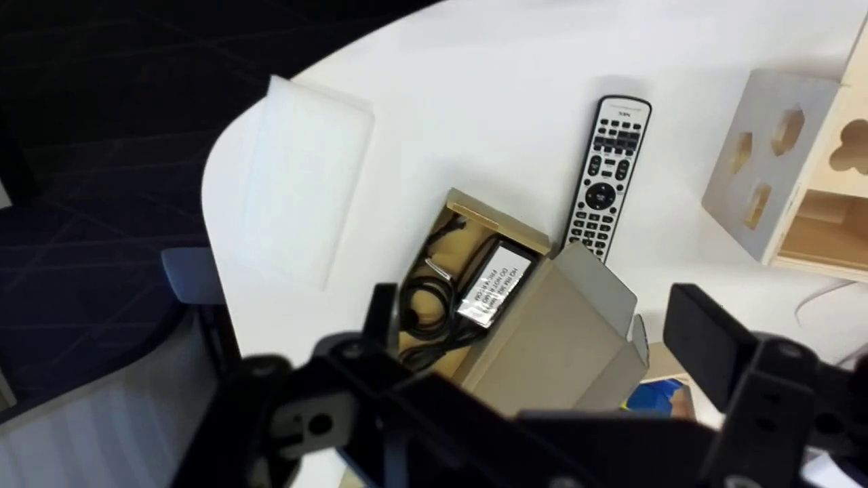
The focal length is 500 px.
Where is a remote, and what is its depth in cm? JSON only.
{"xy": [606, 179], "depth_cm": 50.0}
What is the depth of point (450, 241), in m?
0.562
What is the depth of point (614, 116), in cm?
47.7
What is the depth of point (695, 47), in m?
0.462
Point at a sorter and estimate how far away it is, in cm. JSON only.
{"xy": [791, 178], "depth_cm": 37.7}
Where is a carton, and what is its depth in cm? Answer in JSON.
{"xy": [549, 338], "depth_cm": 51.2}
